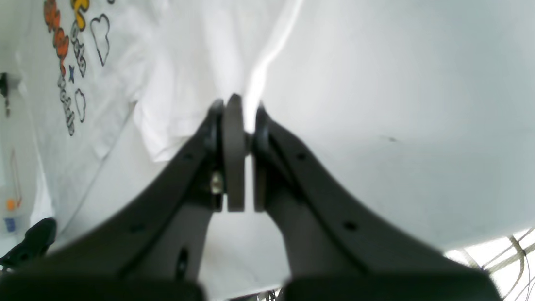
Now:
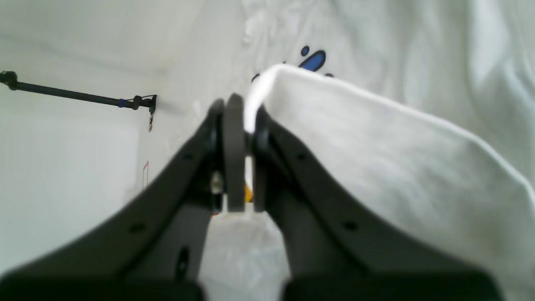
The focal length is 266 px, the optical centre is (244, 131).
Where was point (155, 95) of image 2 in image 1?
[3, 74]
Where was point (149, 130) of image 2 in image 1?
[7, 116]
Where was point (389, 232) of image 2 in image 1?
on the gripper
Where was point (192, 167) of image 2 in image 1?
on the gripper
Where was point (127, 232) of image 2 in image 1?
on the gripper
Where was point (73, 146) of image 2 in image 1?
out of view
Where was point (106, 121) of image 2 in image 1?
out of view
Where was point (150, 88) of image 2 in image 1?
out of view
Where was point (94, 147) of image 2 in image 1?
out of view
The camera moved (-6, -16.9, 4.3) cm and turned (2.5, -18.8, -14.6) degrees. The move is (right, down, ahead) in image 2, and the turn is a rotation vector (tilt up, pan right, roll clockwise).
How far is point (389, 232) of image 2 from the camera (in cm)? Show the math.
In image 1: it moves with the camera, so can't triangulate
Depth ≈ 5.6 cm
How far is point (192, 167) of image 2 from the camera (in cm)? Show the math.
In image 1: it moves with the camera, so can't triangulate
Depth ≈ 7.9 cm
